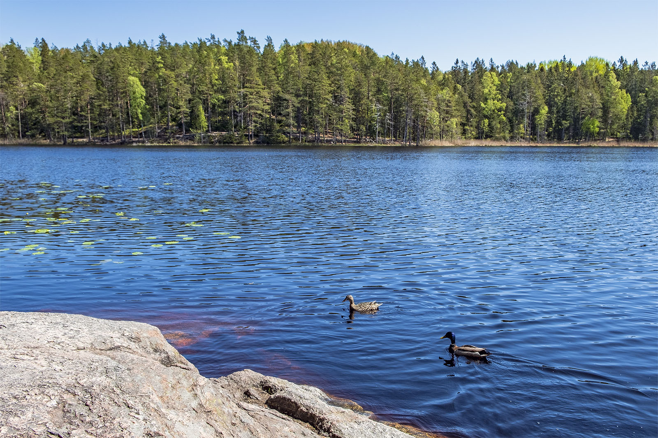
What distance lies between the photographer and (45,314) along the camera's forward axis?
325 inches

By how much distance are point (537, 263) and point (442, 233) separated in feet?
19.7

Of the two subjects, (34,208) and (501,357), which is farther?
(34,208)

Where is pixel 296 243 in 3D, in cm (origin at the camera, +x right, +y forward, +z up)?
(-157, 2220, -115)

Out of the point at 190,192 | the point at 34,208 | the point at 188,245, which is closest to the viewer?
the point at 188,245

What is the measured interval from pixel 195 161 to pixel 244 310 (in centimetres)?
6263

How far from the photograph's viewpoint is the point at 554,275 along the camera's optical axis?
17406 mm

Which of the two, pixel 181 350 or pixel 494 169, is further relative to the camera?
pixel 494 169

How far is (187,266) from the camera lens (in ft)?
59.5

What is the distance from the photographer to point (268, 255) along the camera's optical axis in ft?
65.4

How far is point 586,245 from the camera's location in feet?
72.6

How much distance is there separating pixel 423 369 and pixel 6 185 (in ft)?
145

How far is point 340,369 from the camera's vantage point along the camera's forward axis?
10172mm

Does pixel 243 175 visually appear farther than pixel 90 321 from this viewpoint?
Yes

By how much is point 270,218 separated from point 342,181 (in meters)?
21.0

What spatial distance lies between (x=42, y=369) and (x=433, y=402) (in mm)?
6623

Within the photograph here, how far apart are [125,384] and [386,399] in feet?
17.3

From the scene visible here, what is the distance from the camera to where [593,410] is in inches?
348

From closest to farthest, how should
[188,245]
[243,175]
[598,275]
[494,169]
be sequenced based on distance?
[598,275], [188,245], [243,175], [494,169]

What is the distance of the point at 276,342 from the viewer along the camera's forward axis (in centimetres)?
1147

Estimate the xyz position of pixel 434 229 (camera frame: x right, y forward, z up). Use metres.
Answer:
(5.82, 25.50, -0.58)

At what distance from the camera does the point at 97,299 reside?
47.6 feet

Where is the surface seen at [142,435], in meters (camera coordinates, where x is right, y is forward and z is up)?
(-1.87, 4.65, -2.18)
